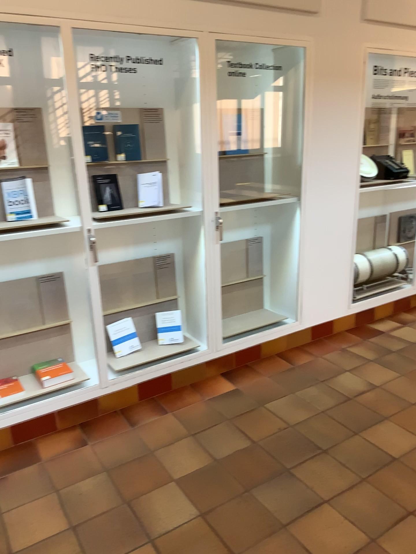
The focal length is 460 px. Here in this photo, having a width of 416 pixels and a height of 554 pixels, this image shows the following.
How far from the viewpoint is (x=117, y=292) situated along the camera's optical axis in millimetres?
3068

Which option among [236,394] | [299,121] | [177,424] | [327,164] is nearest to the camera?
[177,424]

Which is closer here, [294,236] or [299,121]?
[299,121]

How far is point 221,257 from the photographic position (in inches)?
137

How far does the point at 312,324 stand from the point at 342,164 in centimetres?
125

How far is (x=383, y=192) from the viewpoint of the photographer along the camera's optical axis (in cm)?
430

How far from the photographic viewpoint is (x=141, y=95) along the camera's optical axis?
2.88 metres

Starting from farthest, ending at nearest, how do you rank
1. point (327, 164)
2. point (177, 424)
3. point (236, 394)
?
point (327, 164) > point (236, 394) > point (177, 424)

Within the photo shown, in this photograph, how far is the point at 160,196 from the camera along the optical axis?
3.02 meters

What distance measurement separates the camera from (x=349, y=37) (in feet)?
10.4

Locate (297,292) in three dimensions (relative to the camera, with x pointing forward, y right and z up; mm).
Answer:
(3488, 679, -161)

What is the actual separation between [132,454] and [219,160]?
201 centimetres

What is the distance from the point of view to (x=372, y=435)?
8.14 feet

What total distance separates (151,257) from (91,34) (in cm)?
139

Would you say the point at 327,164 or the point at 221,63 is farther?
the point at 327,164

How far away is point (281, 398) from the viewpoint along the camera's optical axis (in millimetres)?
2863

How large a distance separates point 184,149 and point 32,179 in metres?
0.97

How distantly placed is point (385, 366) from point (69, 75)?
9.02 feet

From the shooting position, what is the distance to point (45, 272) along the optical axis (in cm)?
279

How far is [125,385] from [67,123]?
5.26 feet

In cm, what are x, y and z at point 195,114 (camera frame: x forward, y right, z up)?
(278, -7, 94)

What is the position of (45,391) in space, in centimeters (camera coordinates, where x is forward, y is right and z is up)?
(268, -94, -70)

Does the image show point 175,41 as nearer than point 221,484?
No
